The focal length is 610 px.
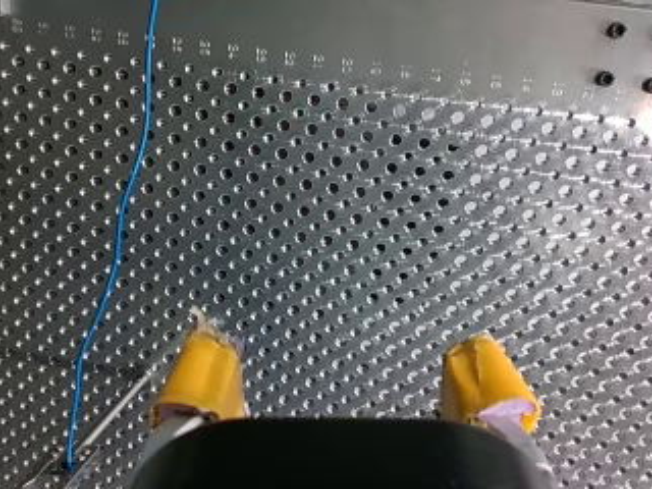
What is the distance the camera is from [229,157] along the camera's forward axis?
0.447 meters

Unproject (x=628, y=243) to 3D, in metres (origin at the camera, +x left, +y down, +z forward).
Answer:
(-0.209, -0.001, 0.423)

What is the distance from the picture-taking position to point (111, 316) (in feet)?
1.646

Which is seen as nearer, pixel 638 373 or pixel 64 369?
pixel 638 373

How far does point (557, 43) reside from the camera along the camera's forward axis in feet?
1.291

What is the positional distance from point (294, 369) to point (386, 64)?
0.790ft

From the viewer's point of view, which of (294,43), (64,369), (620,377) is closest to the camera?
(294,43)

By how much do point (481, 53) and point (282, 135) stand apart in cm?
14.4

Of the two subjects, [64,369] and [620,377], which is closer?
[620,377]

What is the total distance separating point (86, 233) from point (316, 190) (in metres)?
0.186

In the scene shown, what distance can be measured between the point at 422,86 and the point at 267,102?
0.351 feet

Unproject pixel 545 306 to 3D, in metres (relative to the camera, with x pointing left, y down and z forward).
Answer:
(-0.158, 0.045, 0.441)

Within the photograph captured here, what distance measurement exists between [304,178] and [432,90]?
107mm

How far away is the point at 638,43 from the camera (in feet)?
1.266

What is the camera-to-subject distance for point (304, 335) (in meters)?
0.477

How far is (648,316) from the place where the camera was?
1.415 feet

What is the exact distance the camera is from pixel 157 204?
46.7 centimetres

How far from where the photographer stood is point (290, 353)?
486mm

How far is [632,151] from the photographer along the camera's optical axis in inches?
15.95

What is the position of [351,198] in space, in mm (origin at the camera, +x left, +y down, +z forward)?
(-18, -33, 442)

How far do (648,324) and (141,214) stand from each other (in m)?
0.380

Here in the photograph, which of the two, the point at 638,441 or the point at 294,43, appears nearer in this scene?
the point at 294,43

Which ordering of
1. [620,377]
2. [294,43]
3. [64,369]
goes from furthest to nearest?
[64,369]
[620,377]
[294,43]
